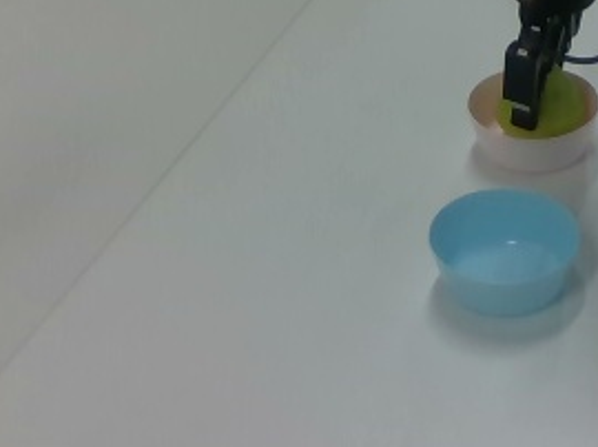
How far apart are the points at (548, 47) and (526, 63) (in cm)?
4.2
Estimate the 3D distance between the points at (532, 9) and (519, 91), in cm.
7.4
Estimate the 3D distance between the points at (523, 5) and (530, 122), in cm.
11.6
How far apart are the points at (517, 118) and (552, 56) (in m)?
0.066
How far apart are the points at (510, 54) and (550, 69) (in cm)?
5.2
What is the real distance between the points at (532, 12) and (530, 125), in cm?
11.5
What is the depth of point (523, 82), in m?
1.095
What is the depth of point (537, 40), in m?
1.096
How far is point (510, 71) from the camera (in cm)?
109.3
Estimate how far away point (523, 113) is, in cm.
114.4
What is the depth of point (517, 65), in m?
1.085
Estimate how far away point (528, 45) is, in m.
1.087
